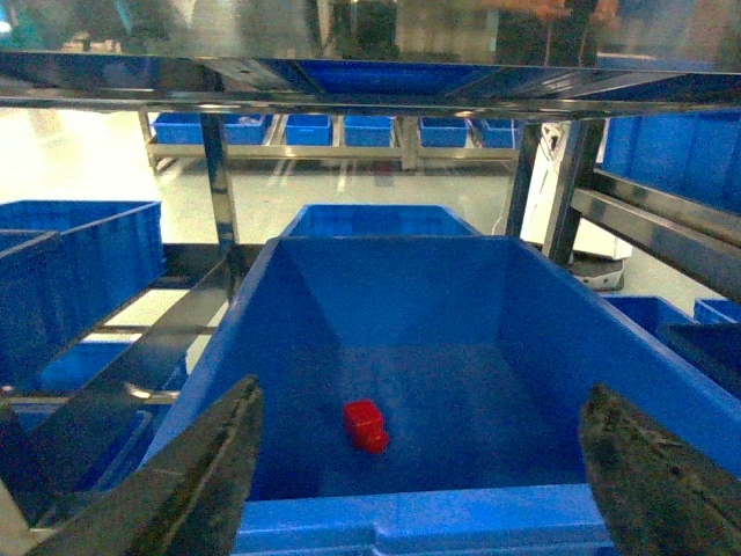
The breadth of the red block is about 4.1 centimetres.
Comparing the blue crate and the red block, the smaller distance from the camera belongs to the blue crate.
